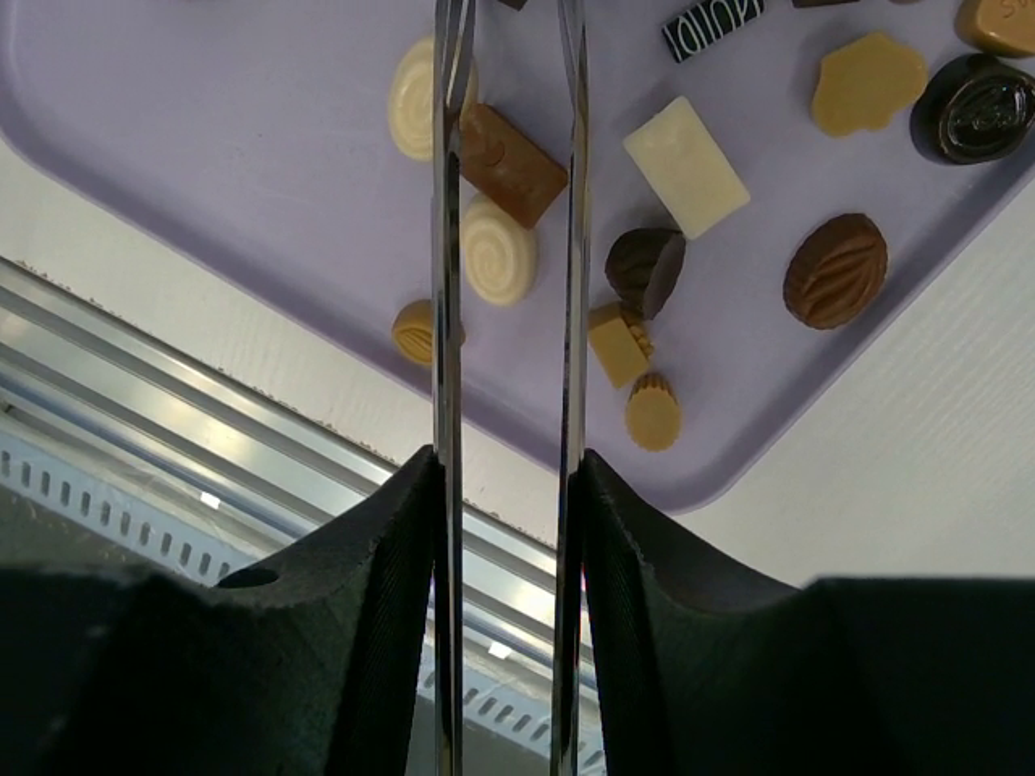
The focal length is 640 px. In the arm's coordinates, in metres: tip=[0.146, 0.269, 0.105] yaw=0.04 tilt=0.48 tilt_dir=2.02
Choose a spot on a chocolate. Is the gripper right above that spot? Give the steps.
Chocolate: at (975, 109)
Where the gripper would land: (562, 334)
Gap right in the image: about 0.108 m
Gap up in the image: about 0.078 m
Image right, in the arm's axes = (cos(yaw), sin(yaw)) = (cos(0.04), sin(0.04)) = (0.999, 0.040)
Image up, in the arm's axes = (-sin(yaw), cos(yaw)) = (-0.040, 0.999)
Move = gap right * image right + gap up * image up = 0.108 * (0.999, 0.040) + 0.078 * (-0.040, 0.999) = (0.105, 0.082) m
Target = tip + move = (0.146, 0.269) + (0.105, 0.082) = (0.251, 0.351) m
Length of the move = sqrt(0.105^2 + 0.082^2) = 0.133 m
Lined up (within 0.02 m)? 0.133 >= 0.02, so no
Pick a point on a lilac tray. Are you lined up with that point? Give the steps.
Lilac tray: at (220, 122)
Where the gripper would land: (562, 334)
Gap right in the image: about -0.120 m
Gap up in the image: about 0.070 m
Image right, in the arm's axes = (cos(yaw), sin(yaw)) = (cos(0.04), sin(0.04)) = (0.999, 0.040)
Image up, in the arm's axes = (-sin(yaw), cos(yaw)) = (-0.040, 0.999)
Move = gap right * image right + gap up * image up = -0.120 * (0.999, 0.040) + 0.070 * (-0.040, 0.999) = (-0.123, 0.065) m
Target = tip + move = (0.146, 0.269) + (-0.123, 0.065) = (0.023, 0.334) m
Length of the move = sqrt((-0.123)^2 + 0.065^2) = 0.139 m
Lined up (within 0.02 m)? 0.139 >= 0.02, so no
